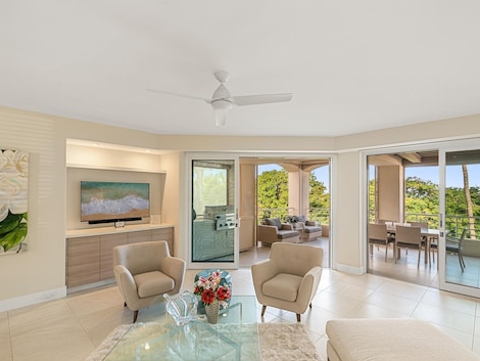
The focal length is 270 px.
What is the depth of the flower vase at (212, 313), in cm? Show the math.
Opposite edges: (214, 300), (215, 323)
Real span ≈ 21.2 cm
Span in the image = √((215 - 214)² + (323 - 300)²) = 23 px
Depth = focal length · real span / span in the image = 270 · 21.2 / 23 = 248.9 cm
